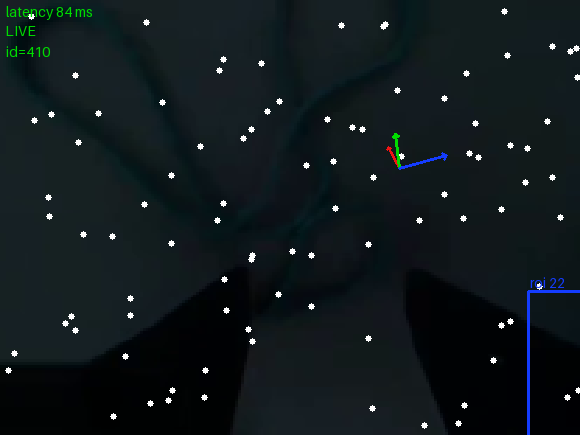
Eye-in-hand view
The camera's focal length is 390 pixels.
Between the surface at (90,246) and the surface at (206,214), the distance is 3.3 cm.
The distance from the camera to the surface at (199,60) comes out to 9.6 cm.
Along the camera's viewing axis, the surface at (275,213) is 10.5 cm out.
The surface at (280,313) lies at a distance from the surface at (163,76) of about 7.0 cm.
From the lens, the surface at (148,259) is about 10.7 cm away.
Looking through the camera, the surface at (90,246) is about 10.6 cm away.
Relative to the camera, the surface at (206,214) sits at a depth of 10.4 cm.
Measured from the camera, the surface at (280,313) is 11.1 cm away.
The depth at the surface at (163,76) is 9.6 cm.
